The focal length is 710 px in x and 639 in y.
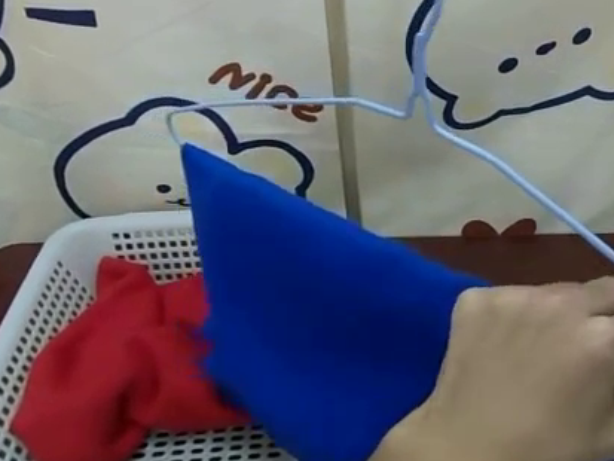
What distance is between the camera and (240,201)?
1.526 feet

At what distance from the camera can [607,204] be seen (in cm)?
74.4

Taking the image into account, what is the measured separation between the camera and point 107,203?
79.1 centimetres

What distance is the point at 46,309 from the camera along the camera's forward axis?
2.206ft

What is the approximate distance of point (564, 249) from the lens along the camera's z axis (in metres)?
0.794

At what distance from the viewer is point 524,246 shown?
0.799 meters

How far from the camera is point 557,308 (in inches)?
11.30

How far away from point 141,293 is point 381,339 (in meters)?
0.308

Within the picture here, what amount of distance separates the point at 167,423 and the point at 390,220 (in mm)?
321

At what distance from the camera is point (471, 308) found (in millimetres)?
310

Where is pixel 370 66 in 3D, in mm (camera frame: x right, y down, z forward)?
(59, -172, 659)

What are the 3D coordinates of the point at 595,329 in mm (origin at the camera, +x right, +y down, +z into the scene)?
(113, 44, 271)

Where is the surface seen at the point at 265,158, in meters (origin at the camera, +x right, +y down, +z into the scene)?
(-0.041, -0.082, 0.740)

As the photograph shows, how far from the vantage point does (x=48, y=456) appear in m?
0.606
